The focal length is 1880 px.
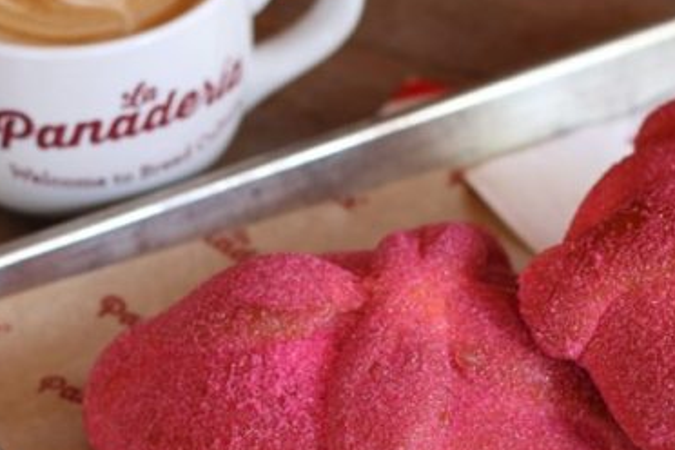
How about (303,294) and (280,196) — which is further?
(280,196)

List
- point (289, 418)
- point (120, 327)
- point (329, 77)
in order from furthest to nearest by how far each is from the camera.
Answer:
point (329, 77) > point (120, 327) > point (289, 418)

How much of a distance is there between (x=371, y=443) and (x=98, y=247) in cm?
17

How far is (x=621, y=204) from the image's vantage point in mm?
565

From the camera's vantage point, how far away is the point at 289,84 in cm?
78

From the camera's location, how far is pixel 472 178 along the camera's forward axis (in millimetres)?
698

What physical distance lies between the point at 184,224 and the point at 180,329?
0.35ft

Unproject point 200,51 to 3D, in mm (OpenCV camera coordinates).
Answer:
(-48, -61, 667)

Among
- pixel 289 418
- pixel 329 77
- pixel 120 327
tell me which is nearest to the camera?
pixel 289 418

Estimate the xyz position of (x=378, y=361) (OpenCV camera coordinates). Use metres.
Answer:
(0.01, 0.04, 0.53)

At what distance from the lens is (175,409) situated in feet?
1.79

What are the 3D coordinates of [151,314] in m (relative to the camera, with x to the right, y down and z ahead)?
(-0.06, 0.03, 0.64)

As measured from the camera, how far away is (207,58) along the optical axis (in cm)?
67

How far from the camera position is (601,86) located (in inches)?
28.6

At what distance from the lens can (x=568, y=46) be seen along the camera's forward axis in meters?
0.79

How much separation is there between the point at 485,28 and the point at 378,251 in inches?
10.2

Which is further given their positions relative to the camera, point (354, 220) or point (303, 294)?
point (354, 220)

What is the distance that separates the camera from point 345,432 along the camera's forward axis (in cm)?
52

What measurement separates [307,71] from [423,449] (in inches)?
11.7

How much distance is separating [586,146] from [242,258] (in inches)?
5.6

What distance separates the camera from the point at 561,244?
0.55m

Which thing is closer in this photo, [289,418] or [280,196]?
[289,418]

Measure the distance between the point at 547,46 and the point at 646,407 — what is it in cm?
30
